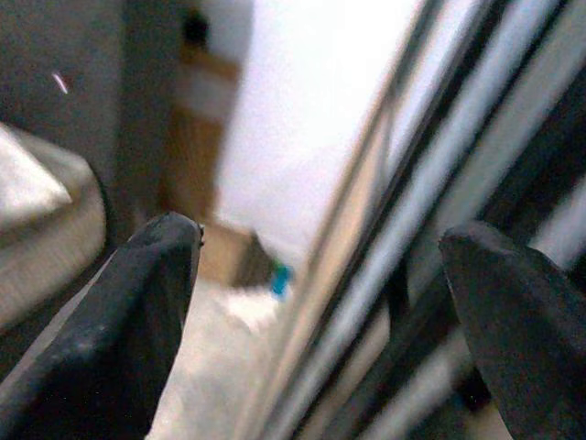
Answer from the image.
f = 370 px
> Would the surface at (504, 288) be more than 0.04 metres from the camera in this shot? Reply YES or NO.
YES
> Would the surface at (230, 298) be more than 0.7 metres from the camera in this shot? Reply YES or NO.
YES
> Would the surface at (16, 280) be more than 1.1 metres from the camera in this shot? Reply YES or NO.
NO
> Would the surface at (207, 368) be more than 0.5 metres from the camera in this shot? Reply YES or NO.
YES
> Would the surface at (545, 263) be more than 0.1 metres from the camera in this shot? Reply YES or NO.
NO
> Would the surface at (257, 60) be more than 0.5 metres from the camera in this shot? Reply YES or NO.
YES
